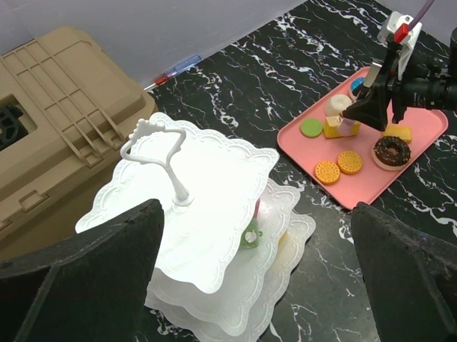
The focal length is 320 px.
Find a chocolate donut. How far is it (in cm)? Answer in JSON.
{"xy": [391, 148], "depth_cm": 60.8}
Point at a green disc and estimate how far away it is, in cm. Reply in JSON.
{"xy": [312, 125], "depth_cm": 64.9}
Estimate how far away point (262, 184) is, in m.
0.305
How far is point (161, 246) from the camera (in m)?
0.289
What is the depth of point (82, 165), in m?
0.409
